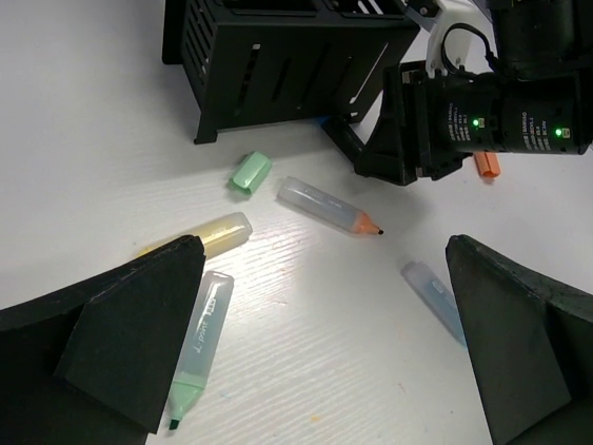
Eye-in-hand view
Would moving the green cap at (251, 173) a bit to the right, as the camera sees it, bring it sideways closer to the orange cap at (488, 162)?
yes
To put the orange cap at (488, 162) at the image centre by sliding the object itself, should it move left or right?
left
